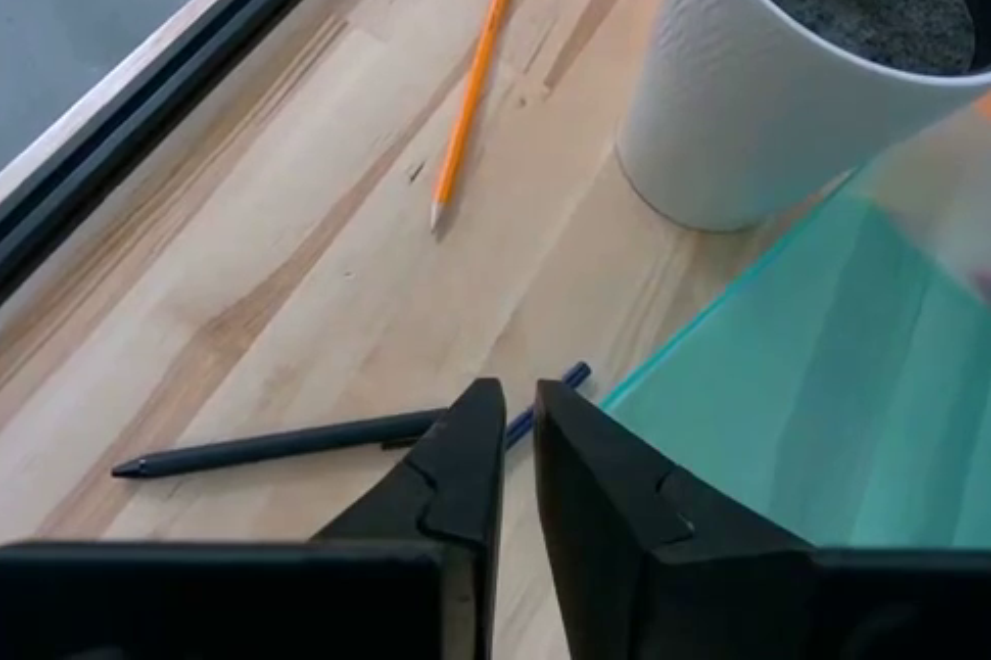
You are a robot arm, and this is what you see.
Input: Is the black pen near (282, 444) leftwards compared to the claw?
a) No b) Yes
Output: b
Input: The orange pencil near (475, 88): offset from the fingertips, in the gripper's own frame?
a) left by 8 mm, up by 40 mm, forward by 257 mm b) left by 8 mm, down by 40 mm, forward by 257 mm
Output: a
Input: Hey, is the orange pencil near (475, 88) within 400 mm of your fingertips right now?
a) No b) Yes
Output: b
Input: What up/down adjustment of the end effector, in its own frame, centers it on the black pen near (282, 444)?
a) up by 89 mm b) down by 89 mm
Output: b
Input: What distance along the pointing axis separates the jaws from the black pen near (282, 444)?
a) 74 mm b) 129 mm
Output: b
